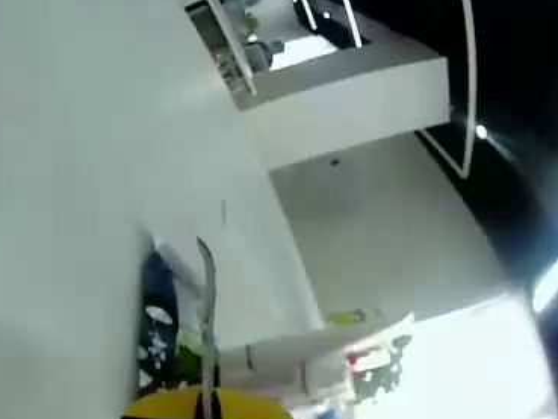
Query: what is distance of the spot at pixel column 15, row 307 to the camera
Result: From the viewpoint of this photo, the spot at pixel column 15, row 307 is 9.6 cm away.
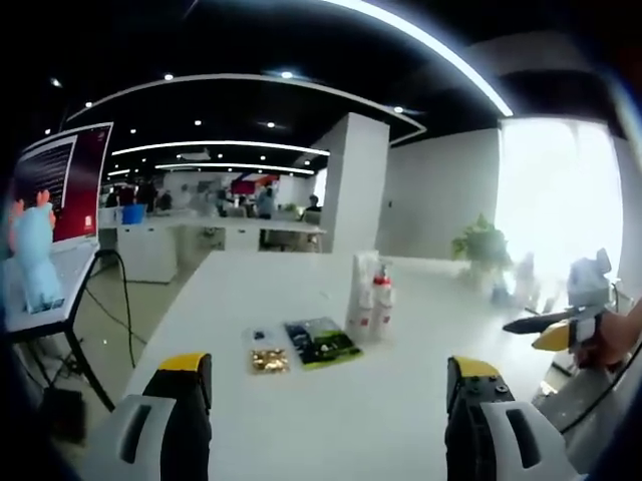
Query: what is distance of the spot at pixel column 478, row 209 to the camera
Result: From the viewpoint of this photo, the spot at pixel column 478, row 209 is 212.6 cm away.
